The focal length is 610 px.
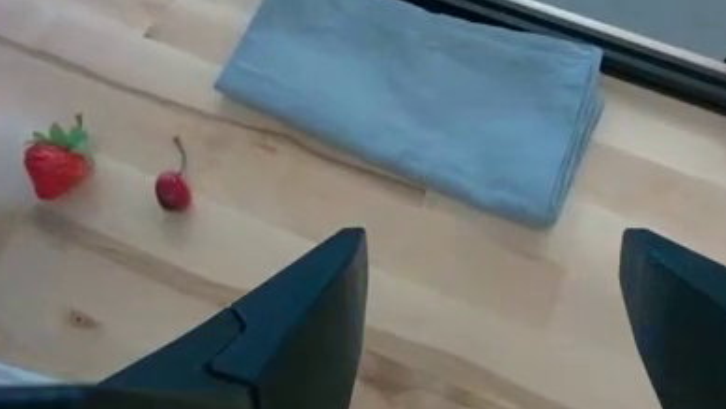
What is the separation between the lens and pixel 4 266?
396 millimetres

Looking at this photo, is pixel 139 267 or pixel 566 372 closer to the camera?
pixel 566 372

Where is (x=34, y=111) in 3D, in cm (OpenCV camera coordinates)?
(-21.7, -6.4, 43.6)

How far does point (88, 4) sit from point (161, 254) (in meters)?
0.21

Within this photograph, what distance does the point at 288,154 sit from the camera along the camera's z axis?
1.333ft

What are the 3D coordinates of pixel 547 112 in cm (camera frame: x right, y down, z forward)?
(12.1, -5.9, 38.1)

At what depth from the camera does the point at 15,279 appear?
0.39 meters

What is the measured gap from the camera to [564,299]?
0.35 m

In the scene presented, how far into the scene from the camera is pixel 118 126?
0.43m

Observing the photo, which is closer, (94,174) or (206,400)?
(206,400)

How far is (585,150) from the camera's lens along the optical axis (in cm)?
38.3

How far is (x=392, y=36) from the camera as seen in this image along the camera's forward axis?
16.58 inches

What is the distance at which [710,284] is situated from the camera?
0.252 ft

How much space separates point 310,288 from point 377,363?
0.924 ft

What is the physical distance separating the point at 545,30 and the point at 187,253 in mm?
276

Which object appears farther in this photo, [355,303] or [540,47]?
[540,47]

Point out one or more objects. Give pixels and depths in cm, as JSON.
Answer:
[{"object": "strawberry", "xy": [56, 161], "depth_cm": 38.9}]

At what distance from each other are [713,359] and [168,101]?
0.41m
